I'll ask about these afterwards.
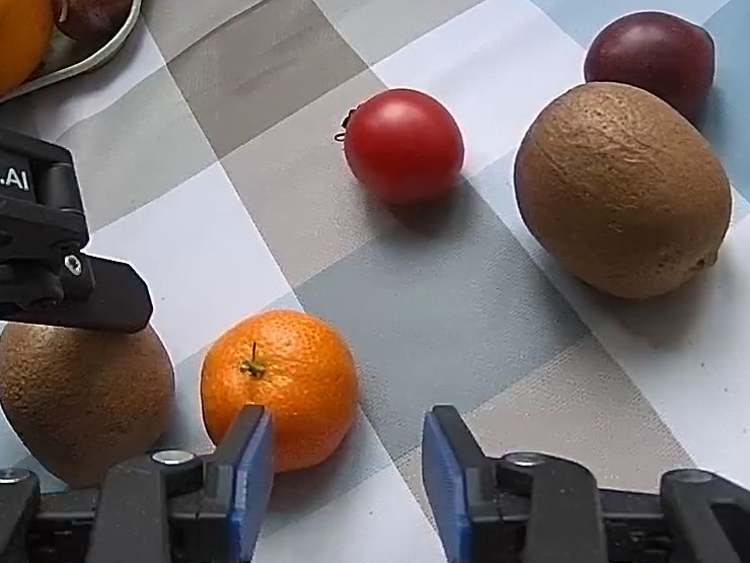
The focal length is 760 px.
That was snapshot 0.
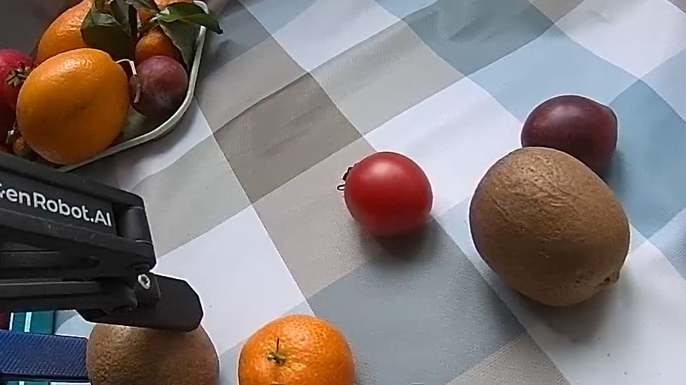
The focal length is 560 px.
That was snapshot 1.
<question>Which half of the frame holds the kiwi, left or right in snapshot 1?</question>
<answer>right</answer>
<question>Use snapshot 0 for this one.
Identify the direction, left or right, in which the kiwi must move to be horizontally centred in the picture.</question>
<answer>left</answer>
